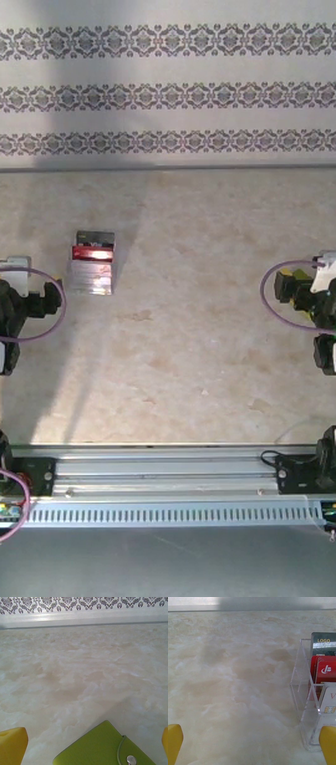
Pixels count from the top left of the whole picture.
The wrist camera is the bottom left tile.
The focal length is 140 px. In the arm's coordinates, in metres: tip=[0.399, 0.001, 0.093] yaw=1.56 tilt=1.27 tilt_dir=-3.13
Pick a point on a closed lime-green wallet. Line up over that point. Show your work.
Closed lime-green wallet: at (105, 747)
Going straight down, the gripper lands at: (99, 762)
Gap right in the image ≈ 0.006 m
Gap up in the image ≈ 0.015 m
Image right, in the arm's axes = (cos(yaw), sin(yaw)) = (cos(1.56), sin(1.56)) = (0.011, 1.000)
Image up, in the arm's axes = (-sin(yaw), cos(yaw)) = (-1.000, 0.011)
Move = gap right × image right + gap up × image up = 0.006 × (0.011, 1.000) + 0.015 × (-1.000, 0.011) = (-0.015, 0.006) m
Target = tip + move = (0.399, 0.001) + (-0.015, 0.006) = (0.384, 0.007) m
Distance to move = √((-0.015)² + 0.006²) = 0.016 m
Lined up before the move (within 0.02 m)? 0.016 < 0.02, so yes
